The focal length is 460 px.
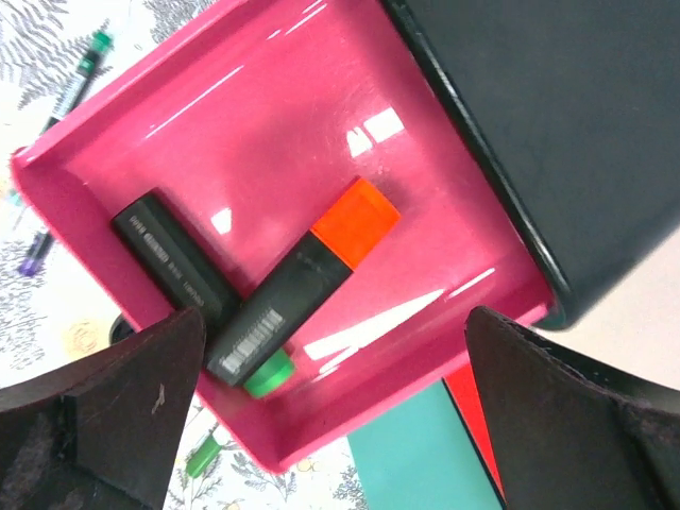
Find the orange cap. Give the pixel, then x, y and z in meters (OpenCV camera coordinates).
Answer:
(356,223), at (0.007, -0.013, 0.195)

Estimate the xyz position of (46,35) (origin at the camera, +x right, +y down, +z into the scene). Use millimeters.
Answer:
(-176, -132, 273)

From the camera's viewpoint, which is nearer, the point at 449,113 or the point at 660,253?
the point at 449,113

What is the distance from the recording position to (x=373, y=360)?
0.737 feet

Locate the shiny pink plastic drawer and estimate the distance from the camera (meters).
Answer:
[233, 117], 0.195 meters

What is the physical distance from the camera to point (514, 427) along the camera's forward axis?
0.108 m

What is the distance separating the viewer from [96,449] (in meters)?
0.082

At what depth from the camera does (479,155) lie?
16.0cm

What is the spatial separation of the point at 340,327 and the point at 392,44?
5.01 inches

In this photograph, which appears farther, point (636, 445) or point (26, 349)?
point (26, 349)

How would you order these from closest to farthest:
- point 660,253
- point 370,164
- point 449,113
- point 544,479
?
point 544,479, point 449,113, point 370,164, point 660,253

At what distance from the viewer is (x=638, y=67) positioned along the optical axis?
172 millimetres

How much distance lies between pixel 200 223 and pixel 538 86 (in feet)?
0.481

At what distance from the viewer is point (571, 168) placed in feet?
0.550

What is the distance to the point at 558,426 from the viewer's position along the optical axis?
88 millimetres

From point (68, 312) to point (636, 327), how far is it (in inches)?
18.23

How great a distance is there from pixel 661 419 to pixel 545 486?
0.135ft

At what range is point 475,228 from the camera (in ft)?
0.702

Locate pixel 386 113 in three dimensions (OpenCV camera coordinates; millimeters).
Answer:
(20, -61, 199)
